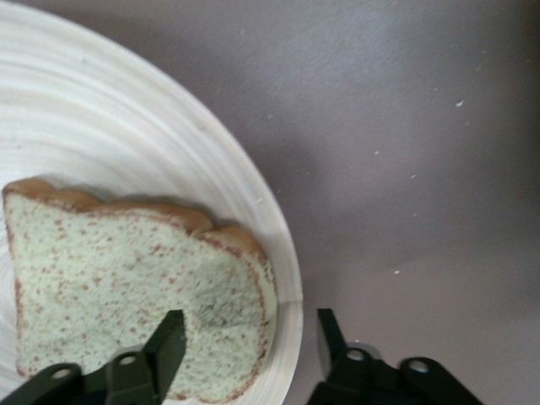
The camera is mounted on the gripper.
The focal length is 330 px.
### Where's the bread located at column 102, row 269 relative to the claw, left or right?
left

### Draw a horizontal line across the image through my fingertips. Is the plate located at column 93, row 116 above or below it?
above

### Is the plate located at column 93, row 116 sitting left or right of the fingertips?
left

